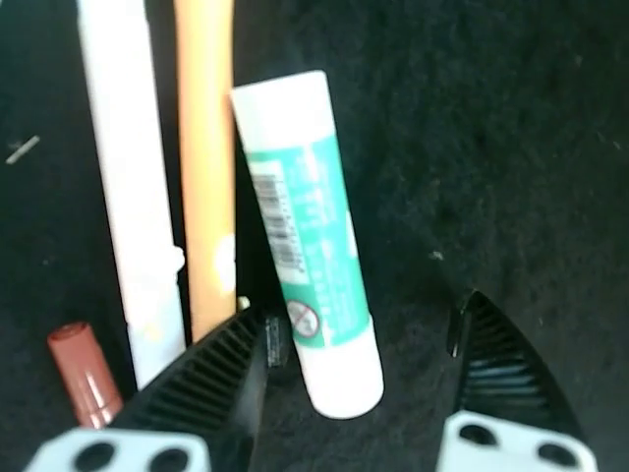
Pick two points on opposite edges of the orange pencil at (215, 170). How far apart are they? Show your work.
Actual size ~ 1.3 cm
Endpoints: (181, 171), (234, 170)
Size in pixels = sqrt((234 - 181)**2 + (171 - 170)**2) = 53 px
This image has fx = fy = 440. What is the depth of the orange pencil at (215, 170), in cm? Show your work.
Depth = focal length * actual size / size in pixels = 440 * 1.3 / 53 = 10.8 cm
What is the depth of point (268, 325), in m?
0.118
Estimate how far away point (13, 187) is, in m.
0.111
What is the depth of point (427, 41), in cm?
11.8
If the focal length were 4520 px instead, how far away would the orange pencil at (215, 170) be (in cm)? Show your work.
Depth = focal length * actual size / size in pixels = 4520 * 1.3 / 53 = 110.9 cm
